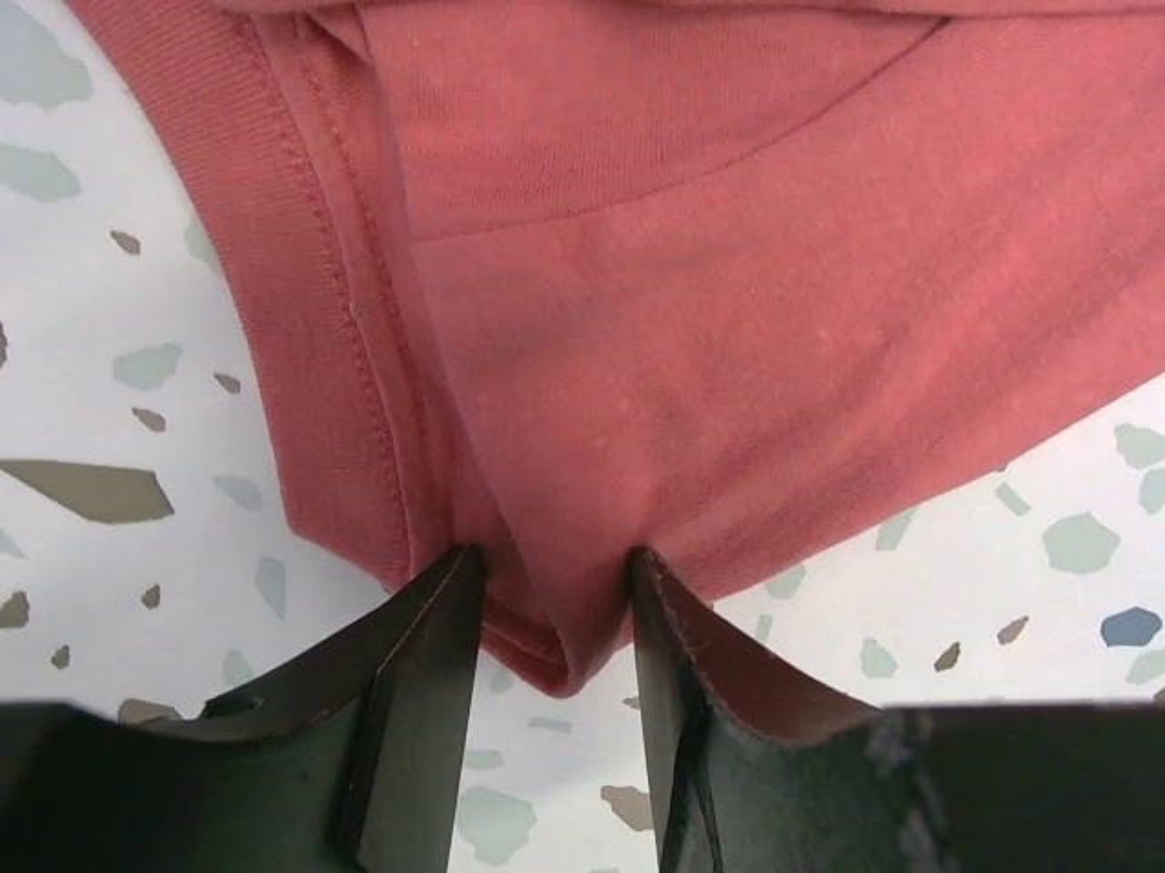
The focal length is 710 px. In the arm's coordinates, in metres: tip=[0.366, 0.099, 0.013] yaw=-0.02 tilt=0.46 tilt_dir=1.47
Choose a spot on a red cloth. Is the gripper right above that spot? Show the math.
Red cloth: pixel (710, 282)
Going straight down, the gripper lands at: (555, 559)
Error right in the picture: about 0.029 m
Error up in the picture: about 0.057 m
Picture right, in the arm's axes = (cos(yaw), sin(yaw)) = (cos(-0.02), sin(-0.02)) = (1.000, -0.020)
Picture up, in the arm's axes = (-sin(yaw), cos(yaw)) = (0.020, 1.000)
Move = error right * picture right + error up * picture up = 0.029 * (1.000, -0.020) + 0.057 * (0.020, 1.000) = (0.030, 0.056) m
New position = tip + move = (0.366, 0.099) + (0.030, 0.056) = (0.396, 0.155) m
Length of the move = sqrt(0.030^2 + 0.056^2) = 0.064 m
Lined up (within 0.02 m)? 0.064 >= 0.02, so no
